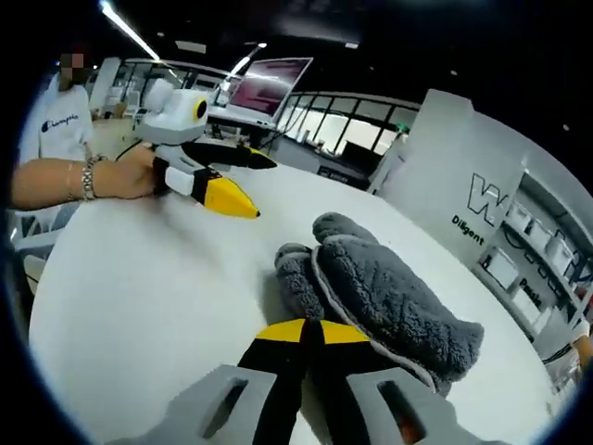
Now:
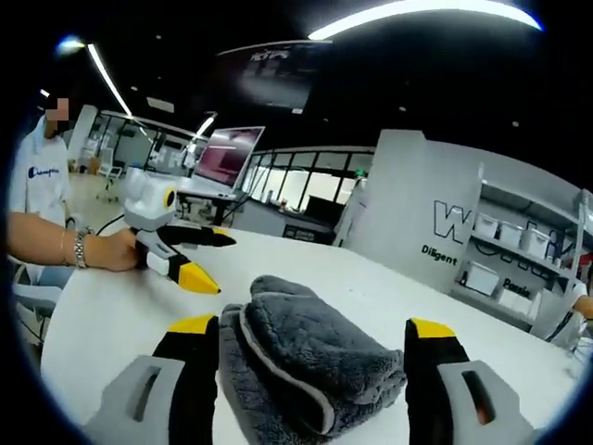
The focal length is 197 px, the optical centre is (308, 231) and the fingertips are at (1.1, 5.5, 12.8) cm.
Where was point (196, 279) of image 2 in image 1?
[229, 198]
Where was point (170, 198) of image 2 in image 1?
[201, 110]
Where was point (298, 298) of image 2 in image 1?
[373, 245]
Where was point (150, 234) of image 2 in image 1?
[173, 148]
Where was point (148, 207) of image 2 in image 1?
[172, 117]
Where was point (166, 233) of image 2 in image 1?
[193, 150]
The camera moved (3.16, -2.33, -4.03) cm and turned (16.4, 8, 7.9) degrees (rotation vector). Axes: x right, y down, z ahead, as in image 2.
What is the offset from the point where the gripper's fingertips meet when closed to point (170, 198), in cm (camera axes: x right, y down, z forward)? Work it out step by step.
Same point in image 1: (201, 110)
Lens distortion: too large to triangulate
Depth ≈ 21.7 cm
Right of the camera ≈ -18.6 cm
Down from the camera ≈ -4.4 cm
From the fingertips = (right, down, depth) - fingertips = (-18.6, -4.4, 21.7) - (1.1, 5.5, 12.8) = (-19.7, -9.9, 8.9) cm
Between the fingers? no
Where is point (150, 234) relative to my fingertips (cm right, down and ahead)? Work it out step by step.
Same point in image 1: (173, 148)
Lens distortion: too large to triangulate
Depth ≈ 19.0 cm
Right of the camera ≈ -20.0 cm
Down from the camera ≈ 0.3 cm
From the fingertips = (right, down, depth) - fingertips = (-20.0, 0.3, 19.0) - (1.1, 5.5, 12.8) = (-21.1, -5.2, 6.2) cm
Between the fingers? no
